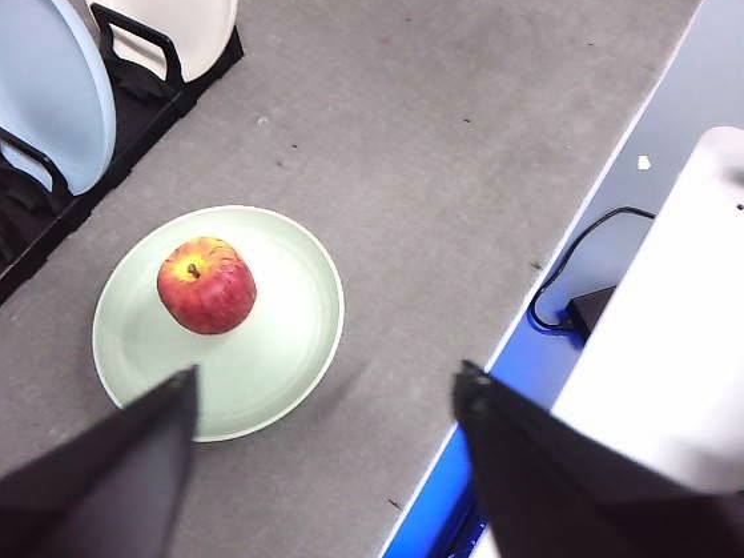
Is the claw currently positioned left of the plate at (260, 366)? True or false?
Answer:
False.
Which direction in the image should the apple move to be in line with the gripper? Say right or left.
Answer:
Right.
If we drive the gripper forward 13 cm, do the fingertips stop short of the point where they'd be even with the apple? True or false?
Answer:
True.
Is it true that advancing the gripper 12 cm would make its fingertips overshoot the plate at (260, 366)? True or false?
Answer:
False.
